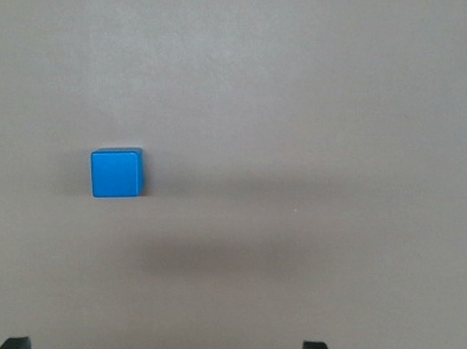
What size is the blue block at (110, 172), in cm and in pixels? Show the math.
True span ≈ 5.5 cm
Edge pixels: (91, 172), (142, 172)
Span in the image = 142 - 91 = 51 px
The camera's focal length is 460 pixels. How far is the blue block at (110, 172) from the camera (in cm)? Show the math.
Depth = focal length * true span / span in the image = 460 * 5.5 / 51 = 49.6 cm
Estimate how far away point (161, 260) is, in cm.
56.1
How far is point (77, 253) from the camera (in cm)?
55.8
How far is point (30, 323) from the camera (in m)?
0.574
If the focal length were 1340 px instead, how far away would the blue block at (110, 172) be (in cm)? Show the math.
Depth = focal length * true span / span in the image = 1340 * 5.5 / 51 = 144.5 cm
